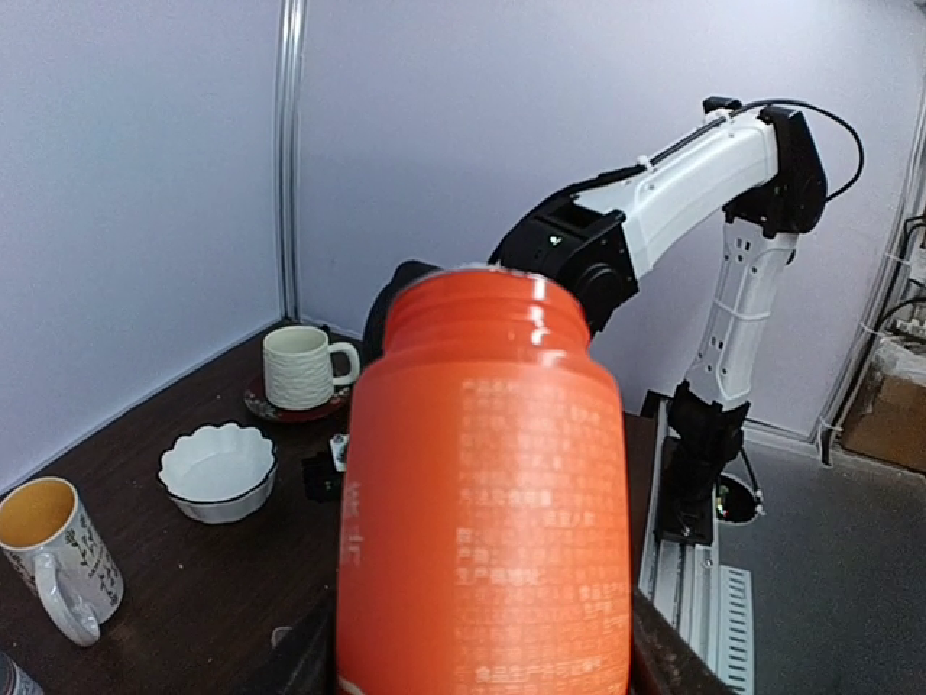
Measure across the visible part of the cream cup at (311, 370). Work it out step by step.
Real span ≈ 11.4 cm
Opposite edges: (311, 327), (311, 409)
Apparent span = 409 - 327 = 82 px
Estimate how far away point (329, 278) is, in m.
0.910
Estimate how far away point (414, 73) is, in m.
0.684
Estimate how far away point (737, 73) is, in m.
0.516
